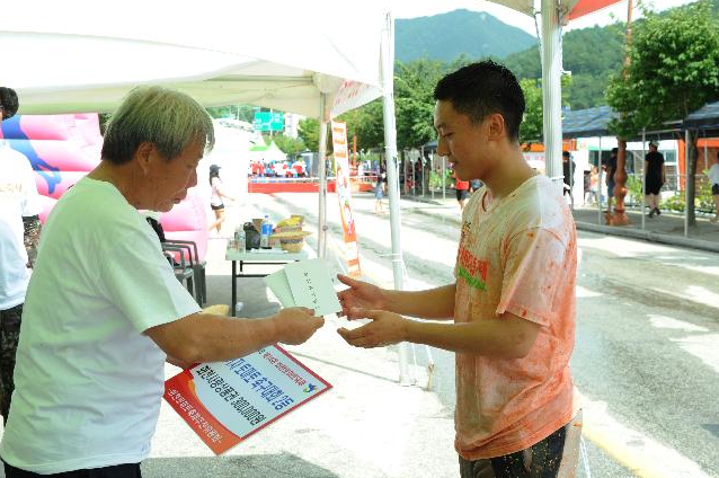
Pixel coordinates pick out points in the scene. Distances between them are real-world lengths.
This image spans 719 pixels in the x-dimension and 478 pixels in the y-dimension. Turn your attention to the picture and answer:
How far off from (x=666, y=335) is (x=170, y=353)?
7.80m

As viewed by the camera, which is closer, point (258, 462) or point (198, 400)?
point (198, 400)

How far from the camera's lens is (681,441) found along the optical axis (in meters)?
5.45

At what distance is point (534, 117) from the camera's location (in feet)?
118

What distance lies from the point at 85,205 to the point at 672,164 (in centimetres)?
3919

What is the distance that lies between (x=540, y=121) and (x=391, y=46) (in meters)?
30.3

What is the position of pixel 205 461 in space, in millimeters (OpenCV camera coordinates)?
(-929, 1344, 4954)

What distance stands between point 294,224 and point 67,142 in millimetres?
3818

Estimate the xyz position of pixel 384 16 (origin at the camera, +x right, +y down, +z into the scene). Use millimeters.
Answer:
(182, -1610, 6002)

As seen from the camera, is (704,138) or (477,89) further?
(704,138)

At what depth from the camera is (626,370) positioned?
735 centimetres

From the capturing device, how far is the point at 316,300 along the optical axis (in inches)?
95.6

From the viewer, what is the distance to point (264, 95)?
10134mm

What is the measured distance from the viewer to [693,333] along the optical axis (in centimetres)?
896

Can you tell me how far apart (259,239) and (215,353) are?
7957 millimetres

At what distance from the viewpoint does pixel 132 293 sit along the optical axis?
1955 mm

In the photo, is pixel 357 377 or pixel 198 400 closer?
pixel 198 400

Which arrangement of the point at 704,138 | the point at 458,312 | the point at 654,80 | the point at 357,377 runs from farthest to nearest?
the point at 704,138 > the point at 654,80 > the point at 357,377 > the point at 458,312

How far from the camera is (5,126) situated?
11376 millimetres

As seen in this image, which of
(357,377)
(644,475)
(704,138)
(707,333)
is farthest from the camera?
(704,138)

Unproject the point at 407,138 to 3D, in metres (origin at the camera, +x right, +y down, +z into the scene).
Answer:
(2.68, -5.66, 46.57)

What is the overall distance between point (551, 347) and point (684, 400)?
467 centimetres

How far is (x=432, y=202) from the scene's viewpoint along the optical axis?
36.2 meters
